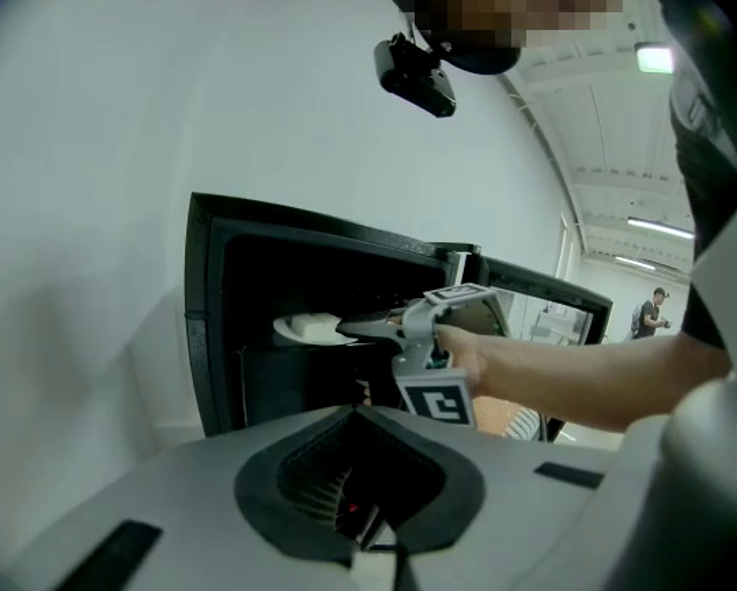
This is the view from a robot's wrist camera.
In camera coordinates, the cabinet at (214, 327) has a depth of 7 inches.
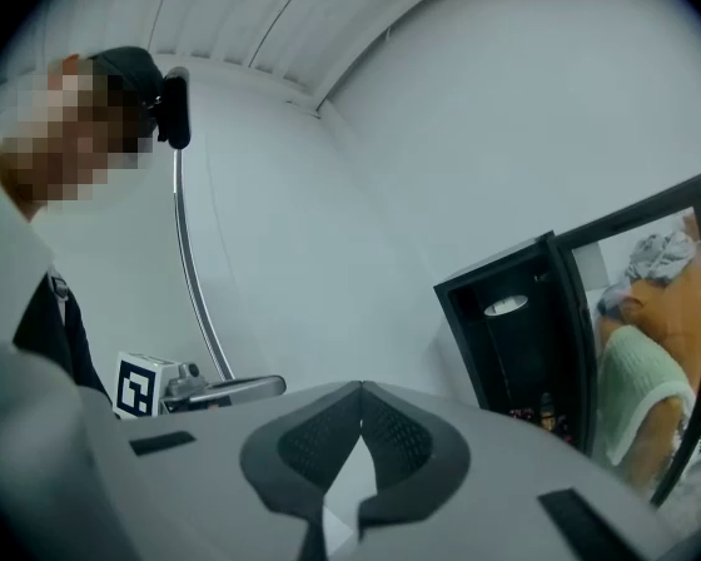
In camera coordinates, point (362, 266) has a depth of 38 inches.
